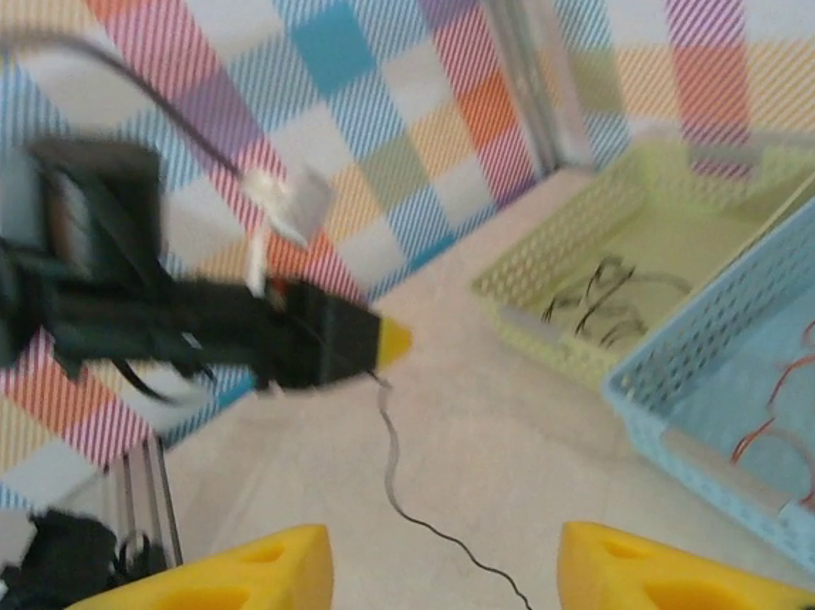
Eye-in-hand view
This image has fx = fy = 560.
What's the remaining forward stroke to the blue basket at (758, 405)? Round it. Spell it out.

twelve inches

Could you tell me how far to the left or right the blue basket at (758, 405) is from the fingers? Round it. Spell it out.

right: ten inches

